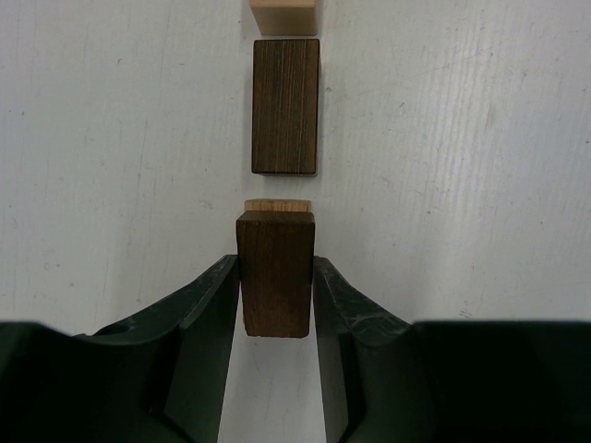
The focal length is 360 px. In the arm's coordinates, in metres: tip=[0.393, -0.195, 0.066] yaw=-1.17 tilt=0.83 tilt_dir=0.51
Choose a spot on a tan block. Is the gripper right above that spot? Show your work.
Tan block: pixel (274, 206)
Going straight down, the gripper lands at: (275, 265)
Error right in the image ≈ -0.002 m
Error up in the image ≈ 0.025 m
Image right, in the arm's axes = (cos(yaw), sin(yaw)) = (cos(-1.17), sin(-1.17)) = (0.390, -0.921)
Image up, in the arm's axes = (-sin(yaw), cos(yaw)) = (0.921, 0.390)
Move = error right · image right + error up · image up = -0.002 · (0.390, -0.921) + 0.025 · (0.921, 0.390) = (0.022, 0.012) m
Goal = tip + move = (0.393, -0.195) + (0.022, 0.012) = (0.415, -0.183) m
Distance to move = √(0.022² + 0.012²) = 0.025 m
Lined up (within 0.02 m)? 0.025 ≥ 0.02, so no
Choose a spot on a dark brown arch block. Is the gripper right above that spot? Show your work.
Dark brown arch block: pixel (284, 105)
Going straight down, the gripper lands at: (275, 265)
Error right in the image ≈ 0.001 m
Error up in the image ≈ 0.070 m
Image right, in the arm's axes = (cos(yaw), sin(yaw)) = (cos(-1.17), sin(-1.17)) = (0.390, -0.921)
Image up, in the arm's axes = (-sin(yaw), cos(yaw)) = (0.921, 0.390)
Move = error right · image right + error up · image up = 0.001 · (0.390, -0.921) + 0.070 · (0.921, 0.390) = (0.065, 0.026) m
Goal = tip + move = (0.393, -0.195) + (0.065, 0.026) = (0.458, -0.169) m
Distance to move = √(0.065² + 0.026²) = 0.070 m
Lined up (within 0.02 m)? 0.070 ≥ 0.02, so no
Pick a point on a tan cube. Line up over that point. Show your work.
Tan cube: pixel (284, 14)
Going straight down, the gripper lands at: (275, 265)
Error right in the image ≈ 0.000 m
Error up in the image ≈ 0.113 m
Image right, in the arm's axes = (cos(yaw), sin(yaw)) = (cos(-1.17), sin(-1.17)) = (0.390, -0.921)
Image up, in the arm's axes = (-sin(yaw), cos(yaw)) = (0.921, 0.390)
Move = error right · image right + error up · image up = 0.000 · (0.390, -0.921) + 0.113 · (0.921, 0.390) = (0.104, 0.044) m
Goal = tip + move = (0.393, -0.195) + (0.104, 0.044) = (0.497, -0.151) m
Distance to move = √(0.104² + 0.044²) = 0.113 m
Lined up before moving (within 0.02 m)? 0.113 ≥ 0.02, so no
